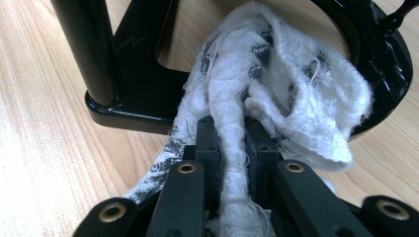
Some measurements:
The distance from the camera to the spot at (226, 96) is 0.092 meters.
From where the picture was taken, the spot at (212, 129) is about 0.087 meters away.
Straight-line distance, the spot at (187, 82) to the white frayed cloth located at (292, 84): 0.051 meters.
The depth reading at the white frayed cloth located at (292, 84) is 0.091 meters.
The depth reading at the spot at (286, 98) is 0.092 meters.
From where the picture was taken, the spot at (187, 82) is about 0.111 meters away.
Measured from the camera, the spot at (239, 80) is 0.094 meters away.
